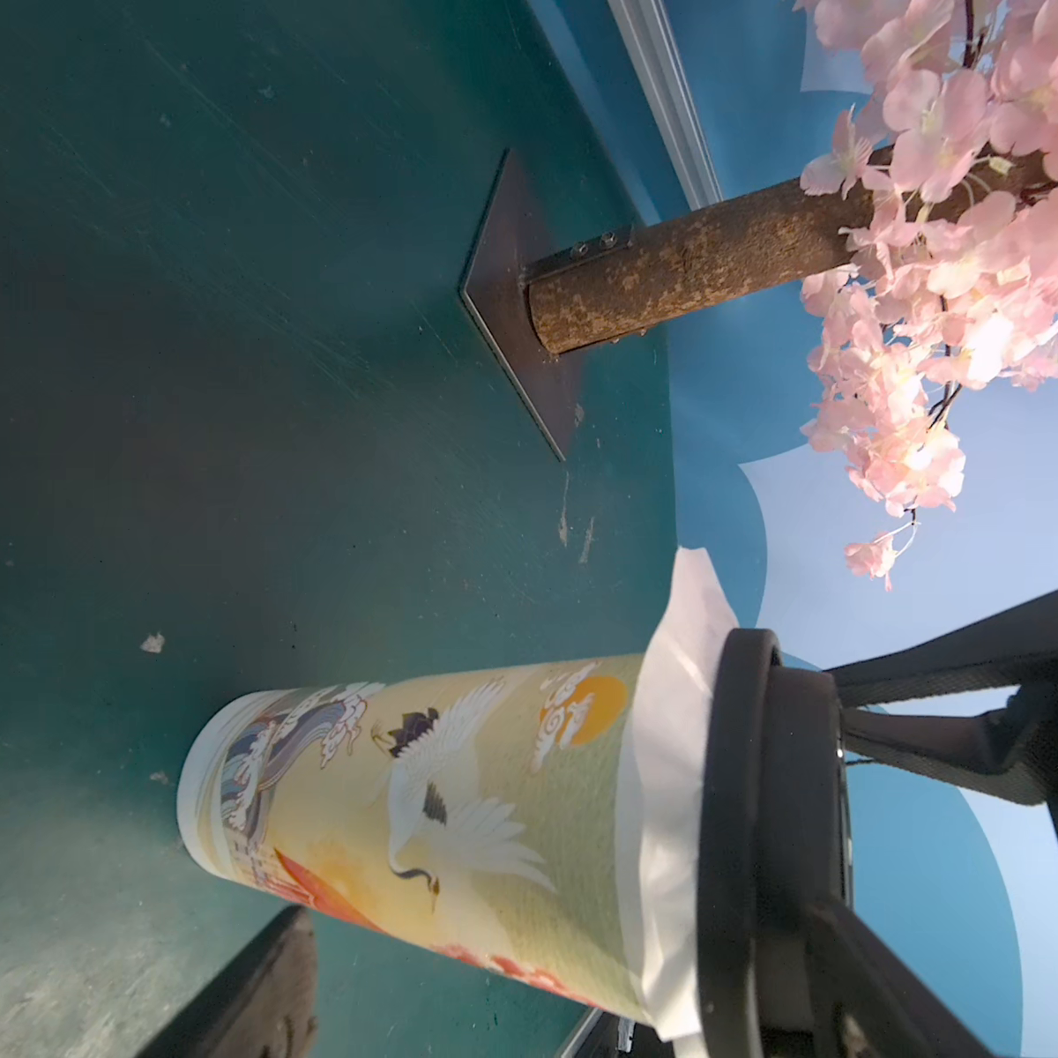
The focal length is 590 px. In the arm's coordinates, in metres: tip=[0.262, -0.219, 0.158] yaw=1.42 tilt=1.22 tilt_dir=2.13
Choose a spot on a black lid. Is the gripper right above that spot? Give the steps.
Black lid: at (744, 824)
Going straight down, the gripper lands at: (66, 806)
Error right in the image ~ 0.017 m
Error up in the image ~ 0.009 m (measured in the arm's xy plane; from this camera angle, the point appears below the landing spot)
Image right, in the arm's axes = (cos(yaw), sin(yaw)) = (cos(1.42), sin(1.42)) = (0.150, 0.989)
Image up, in the arm's axes = (-sin(yaw), cos(yaw)) = (-0.989, 0.150)
Move = error right * image right + error up * image up = 0.017 * (0.150, 0.989) + 0.009 * (-0.989, 0.150) = (-0.006, 0.018) m
Goal = tip + move = (0.262, -0.219) + (-0.006, 0.018) = (0.256, -0.201) m
Distance to move = sqrt((-0.006)**2 + 0.018**2) = 0.019 m
Lined up (within 0.02 m)? 0.019 < 0.02, so yes
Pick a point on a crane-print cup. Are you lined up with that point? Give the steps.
Crane-print cup: at (452, 806)
Going straight down, the gripper lands at: (66, 806)
Error right in the image ~ 0.020 m
Error up in the image ~ 0.005 m
Image right, in the arm's axes = (cos(yaw), sin(yaw)) = (cos(1.42), sin(1.42)) = (0.150, 0.989)
Image up, in the arm's axes = (-sin(yaw), cos(yaw)) = (-0.989, 0.150)
Move = error right * image right + error up * image up = 0.020 * (0.150, 0.989) + 0.005 * (-0.989, 0.150) = (-0.002, 0.021) m
Goal = tip + move = (0.262, -0.219) + (-0.002, 0.021) = (0.260, -0.198) m
Distance to move = sqrt((-0.002)**2 + 0.021**2) = 0.021 m
Lined up (within 0.02 m)? 0.021 >= 0.02, so no
